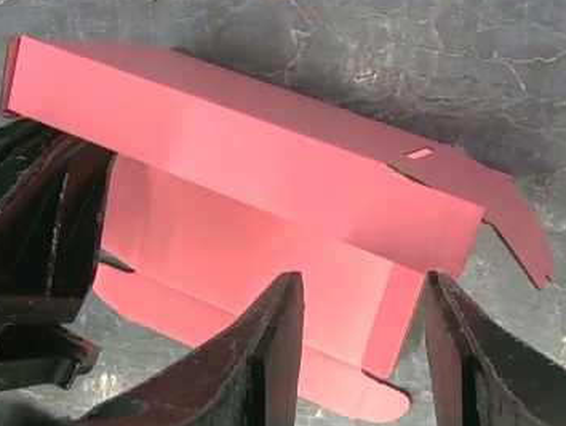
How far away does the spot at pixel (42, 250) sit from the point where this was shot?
22.9 cm.
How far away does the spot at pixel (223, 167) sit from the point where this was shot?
18.8 cm.
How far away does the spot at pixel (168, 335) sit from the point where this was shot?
30.5 cm.
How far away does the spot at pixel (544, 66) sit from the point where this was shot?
21.3 cm.
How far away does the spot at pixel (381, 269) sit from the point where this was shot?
25.6 cm.
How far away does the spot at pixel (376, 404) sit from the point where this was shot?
26.7 cm.
